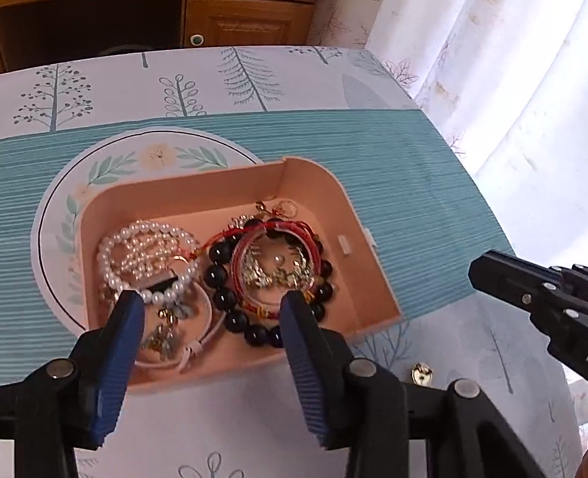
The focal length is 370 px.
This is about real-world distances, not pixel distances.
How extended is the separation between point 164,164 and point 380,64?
35.4 cm

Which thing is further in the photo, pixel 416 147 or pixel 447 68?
pixel 447 68

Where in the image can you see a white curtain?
(549, 4)

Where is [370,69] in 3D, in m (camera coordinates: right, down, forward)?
(0.113, -0.224, 0.454)

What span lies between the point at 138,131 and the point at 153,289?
0.544 ft

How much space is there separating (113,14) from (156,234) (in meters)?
0.746

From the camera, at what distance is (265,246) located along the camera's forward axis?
0.841 feet

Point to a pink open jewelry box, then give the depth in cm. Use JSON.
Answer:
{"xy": [318, 193], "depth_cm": 27.4}

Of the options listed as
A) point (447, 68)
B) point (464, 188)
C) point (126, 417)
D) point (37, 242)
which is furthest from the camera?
point (447, 68)

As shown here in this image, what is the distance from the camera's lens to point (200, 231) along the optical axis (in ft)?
0.856

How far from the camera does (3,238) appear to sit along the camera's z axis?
209 mm

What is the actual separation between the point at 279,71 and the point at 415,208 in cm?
21.9

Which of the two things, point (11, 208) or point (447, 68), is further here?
point (447, 68)

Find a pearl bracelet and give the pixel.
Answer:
(134, 250)

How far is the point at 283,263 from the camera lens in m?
0.259

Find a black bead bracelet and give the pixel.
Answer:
(223,295)

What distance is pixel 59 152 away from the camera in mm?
260

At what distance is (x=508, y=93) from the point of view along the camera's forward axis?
0.420 metres

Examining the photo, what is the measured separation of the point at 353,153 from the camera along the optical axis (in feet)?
1.154

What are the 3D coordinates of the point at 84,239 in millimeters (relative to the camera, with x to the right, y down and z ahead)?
(-124, 2, 193)

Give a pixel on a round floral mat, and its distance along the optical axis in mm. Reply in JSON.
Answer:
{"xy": [128, 158], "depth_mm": 278}

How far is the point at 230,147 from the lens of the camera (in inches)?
12.30
